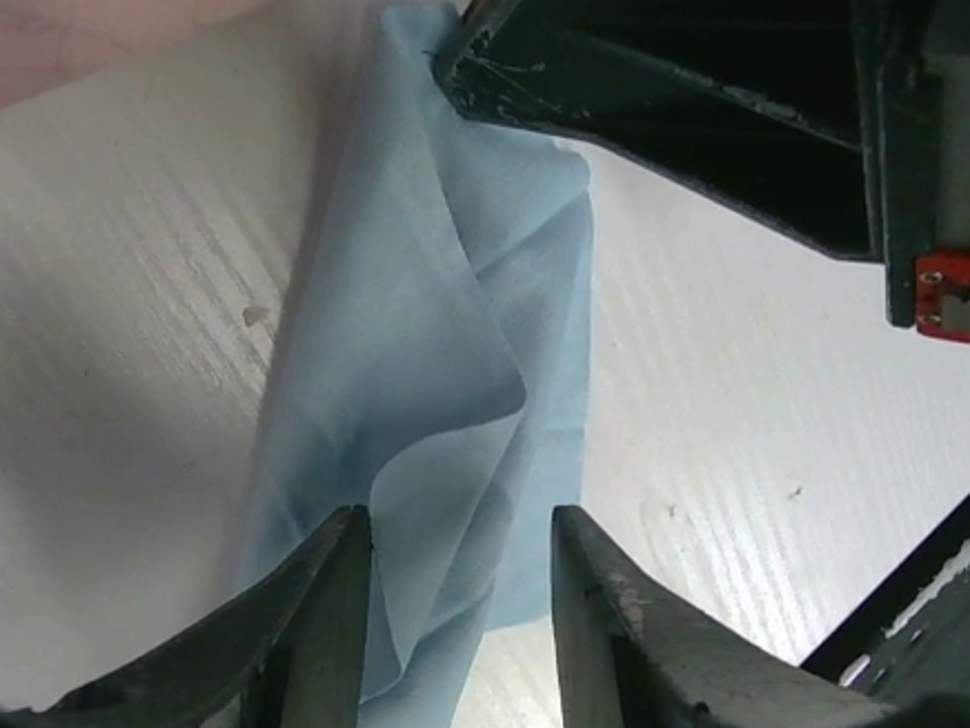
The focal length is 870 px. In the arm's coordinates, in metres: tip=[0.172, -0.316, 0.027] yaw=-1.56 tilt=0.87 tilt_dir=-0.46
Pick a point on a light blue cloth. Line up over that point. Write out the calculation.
Light blue cloth: at (428, 390)
Where the gripper would land: (440, 516)
Offset right in the picture ≈ 0.000 m
Offset up in the picture ≈ 0.022 m
Picture right, in the arm's axes = (cos(yaw), sin(yaw)) = (cos(-1.56), sin(-1.56)) = (0.011, -1.000)
Picture up, in the arm's axes = (-sin(yaw), cos(yaw)) = (1.000, 0.011)
Move = offset right × picture right + offset up × picture up = 0.000 × (0.011, -1.000) + 0.022 × (1.000, 0.011) = (0.022, 0.000) m
Target = tip + move = (0.172, -0.316) + (0.022, 0.000) = (0.194, -0.316) m
Distance to move = √(0.022² + 0.000²) = 0.022 m
Already lined up (within 0.02 m)? 0.022 ≥ 0.02, so no
